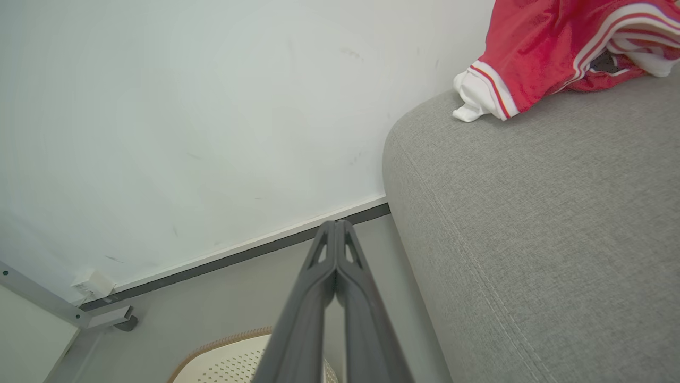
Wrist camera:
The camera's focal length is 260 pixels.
Guess how far the surface at (x=565, y=331) is from the lens. (Unit: inches)

5.7 inches.

Guess how far the surface at (x=609, y=42) is from the lens. (Unit: inches)

8.1 inches.

Guess how far the surface at (x=238, y=240) is from the lens. (Unit: inches)

31.2 inches.

Guess how far the surface at (x=604, y=234) is from the lens. (Unit: inches)

6.2 inches.

